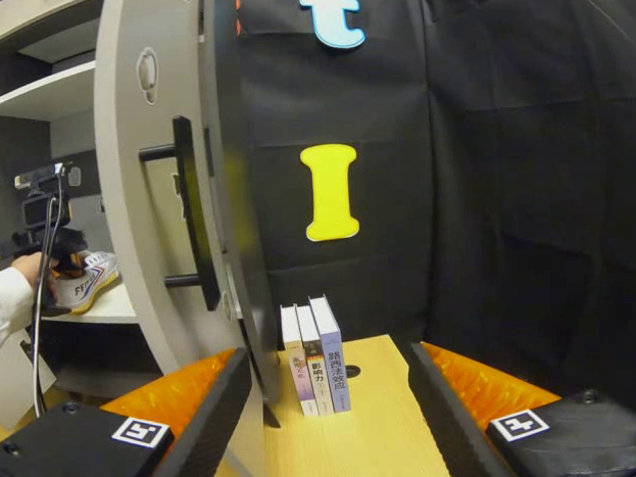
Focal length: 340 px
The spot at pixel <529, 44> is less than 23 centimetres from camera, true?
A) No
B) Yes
A
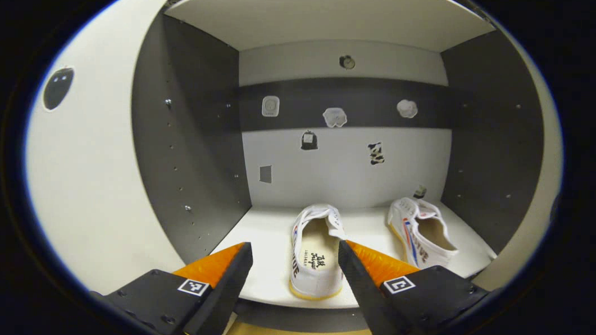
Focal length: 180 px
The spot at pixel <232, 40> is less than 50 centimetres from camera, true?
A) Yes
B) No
A
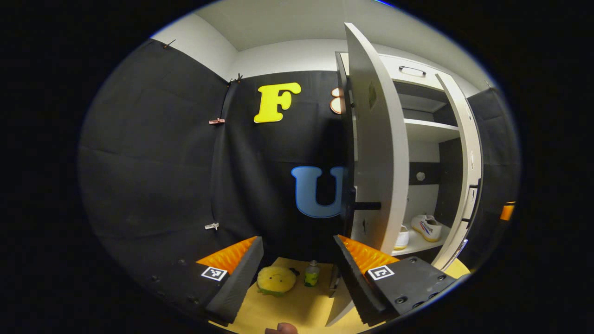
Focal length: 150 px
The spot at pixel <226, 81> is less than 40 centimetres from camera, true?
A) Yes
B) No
B
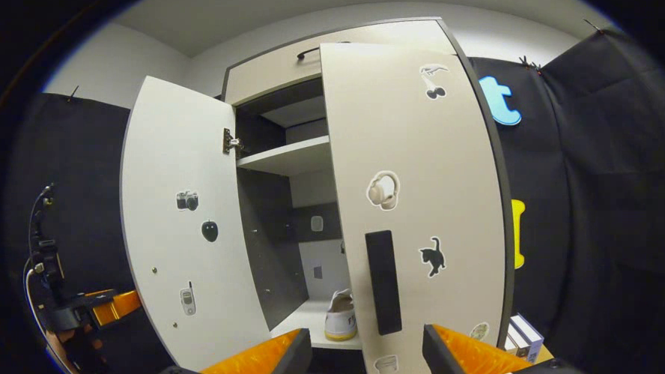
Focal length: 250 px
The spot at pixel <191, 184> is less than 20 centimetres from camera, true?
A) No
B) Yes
A
